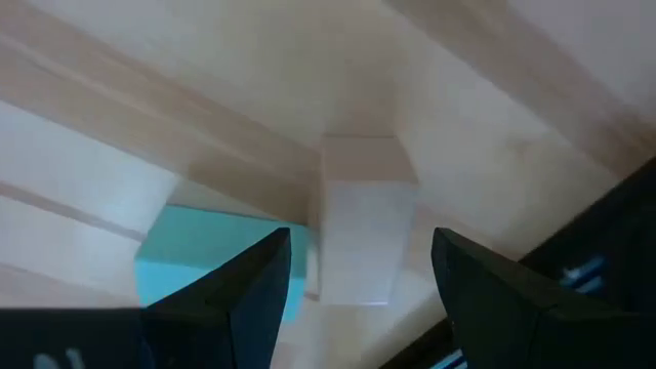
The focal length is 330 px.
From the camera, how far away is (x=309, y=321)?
18.0cm

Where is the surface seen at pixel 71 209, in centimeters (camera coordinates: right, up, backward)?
(-10.7, -0.9, -13.6)

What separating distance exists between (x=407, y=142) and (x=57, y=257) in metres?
0.165

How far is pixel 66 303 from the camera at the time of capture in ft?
0.566

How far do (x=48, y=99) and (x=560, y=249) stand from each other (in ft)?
0.660

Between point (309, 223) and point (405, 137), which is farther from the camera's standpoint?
point (309, 223)

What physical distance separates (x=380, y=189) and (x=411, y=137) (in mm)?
35

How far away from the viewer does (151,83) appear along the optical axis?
106mm

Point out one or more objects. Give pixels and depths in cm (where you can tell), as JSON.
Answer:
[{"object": "tan block", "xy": [364, 236], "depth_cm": 9.9}, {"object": "teal block", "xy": [216, 260]}]

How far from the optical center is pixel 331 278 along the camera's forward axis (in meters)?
0.108

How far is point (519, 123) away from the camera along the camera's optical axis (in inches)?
4.48

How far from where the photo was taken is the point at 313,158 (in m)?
0.122

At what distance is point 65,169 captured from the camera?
0.125 m

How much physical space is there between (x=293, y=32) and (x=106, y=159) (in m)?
0.084

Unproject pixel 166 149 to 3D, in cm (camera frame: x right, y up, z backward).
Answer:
(-5.9, 1.4, -12.0)

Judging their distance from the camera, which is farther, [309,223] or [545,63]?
[309,223]

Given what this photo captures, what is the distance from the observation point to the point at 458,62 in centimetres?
10.2

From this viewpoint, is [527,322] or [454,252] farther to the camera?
[454,252]
